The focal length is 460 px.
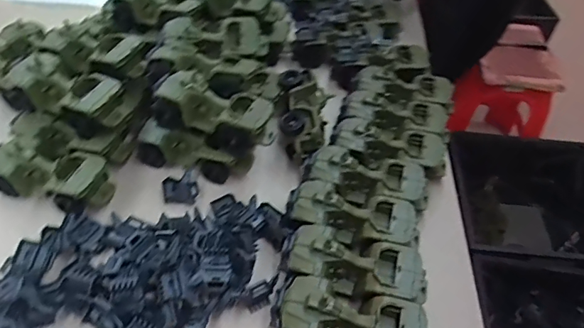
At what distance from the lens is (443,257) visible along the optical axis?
759 mm

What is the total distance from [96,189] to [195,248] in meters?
0.199

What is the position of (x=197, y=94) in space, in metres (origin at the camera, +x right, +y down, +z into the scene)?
(-0.142, -0.105, 0.693)

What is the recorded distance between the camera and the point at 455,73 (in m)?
1.688

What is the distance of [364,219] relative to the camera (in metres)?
0.656

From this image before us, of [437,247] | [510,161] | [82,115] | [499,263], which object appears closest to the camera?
[82,115]

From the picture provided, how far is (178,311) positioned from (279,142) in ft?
1.147

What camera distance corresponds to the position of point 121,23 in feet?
3.008

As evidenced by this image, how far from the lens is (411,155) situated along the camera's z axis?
2.411 feet

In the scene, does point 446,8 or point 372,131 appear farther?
point 446,8

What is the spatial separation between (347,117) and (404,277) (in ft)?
1.030

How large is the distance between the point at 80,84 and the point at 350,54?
0.482 meters

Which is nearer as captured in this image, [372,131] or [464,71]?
[372,131]

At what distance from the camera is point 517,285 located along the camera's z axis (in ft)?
3.743

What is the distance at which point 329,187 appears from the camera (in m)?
0.671

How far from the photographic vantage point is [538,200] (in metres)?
1.432

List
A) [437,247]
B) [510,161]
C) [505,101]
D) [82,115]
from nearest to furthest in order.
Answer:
1. [82,115]
2. [437,247]
3. [510,161]
4. [505,101]

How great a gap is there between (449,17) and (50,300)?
4.625 feet

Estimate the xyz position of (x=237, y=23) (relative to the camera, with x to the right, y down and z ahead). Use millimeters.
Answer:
(-98, -255, 835)

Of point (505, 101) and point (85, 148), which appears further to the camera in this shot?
point (505, 101)

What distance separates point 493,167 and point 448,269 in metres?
0.808

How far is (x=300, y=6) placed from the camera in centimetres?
101.8

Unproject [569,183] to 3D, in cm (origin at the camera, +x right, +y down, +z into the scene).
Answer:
(81.0, 5.7, 135.0)
